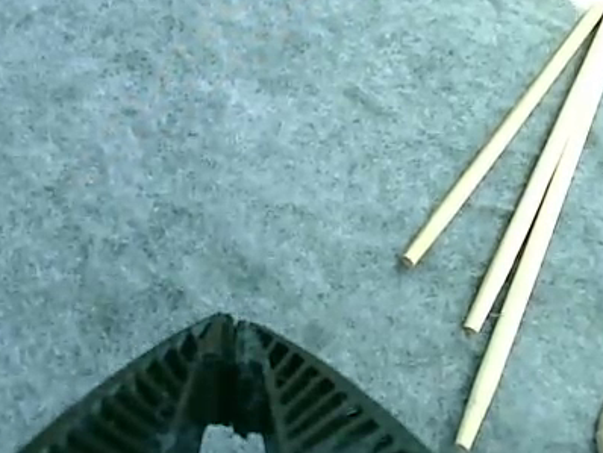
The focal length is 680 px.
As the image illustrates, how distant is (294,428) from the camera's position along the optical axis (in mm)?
97

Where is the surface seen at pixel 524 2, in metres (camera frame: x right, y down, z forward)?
(0.085, -0.086, 0.262)

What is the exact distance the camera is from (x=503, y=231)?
211 millimetres

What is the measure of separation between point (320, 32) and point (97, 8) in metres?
0.076

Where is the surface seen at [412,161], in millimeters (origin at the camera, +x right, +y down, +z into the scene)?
(35, -21, 217)

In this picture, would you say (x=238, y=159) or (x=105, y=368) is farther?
(x=238, y=159)

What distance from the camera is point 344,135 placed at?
0.218 metres

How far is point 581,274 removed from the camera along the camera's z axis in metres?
0.209

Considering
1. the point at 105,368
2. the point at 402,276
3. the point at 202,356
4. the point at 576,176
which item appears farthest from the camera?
the point at 576,176

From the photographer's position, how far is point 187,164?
20.3cm

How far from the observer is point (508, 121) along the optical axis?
9.07 inches

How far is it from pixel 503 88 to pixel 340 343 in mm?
113

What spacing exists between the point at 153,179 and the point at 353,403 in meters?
0.116

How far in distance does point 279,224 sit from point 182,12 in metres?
0.086

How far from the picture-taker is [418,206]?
8.27 inches

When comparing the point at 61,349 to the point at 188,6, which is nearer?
the point at 61,349

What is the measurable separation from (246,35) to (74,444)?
0.555 ft

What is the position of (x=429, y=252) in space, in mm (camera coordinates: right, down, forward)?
(38, 8, 203)

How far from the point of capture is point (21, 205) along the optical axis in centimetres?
18.8

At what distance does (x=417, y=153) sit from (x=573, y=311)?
66mm

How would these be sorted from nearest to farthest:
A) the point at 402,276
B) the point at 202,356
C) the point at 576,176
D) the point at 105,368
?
the point at 202,356, the point at 105,368, the point at 402,276, the point at 576,176

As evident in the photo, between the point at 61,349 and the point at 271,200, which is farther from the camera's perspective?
the point at 271,200

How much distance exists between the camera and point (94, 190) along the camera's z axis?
194 millimetres
